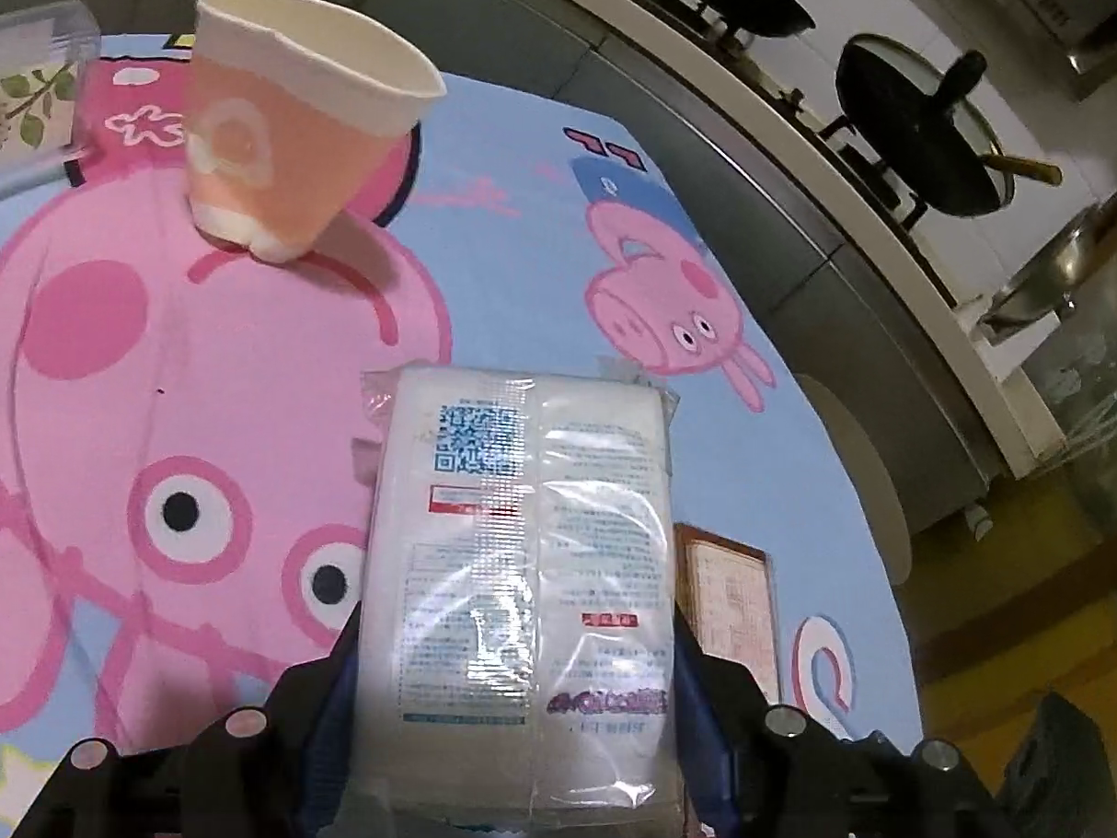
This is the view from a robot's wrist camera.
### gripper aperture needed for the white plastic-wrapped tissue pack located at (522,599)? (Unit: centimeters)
6.3 cm.

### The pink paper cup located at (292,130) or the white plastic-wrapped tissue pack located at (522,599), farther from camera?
The pink paper cup.

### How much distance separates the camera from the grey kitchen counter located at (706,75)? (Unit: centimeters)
49.0 cm.

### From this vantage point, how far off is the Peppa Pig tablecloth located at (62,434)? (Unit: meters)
0.118 m.

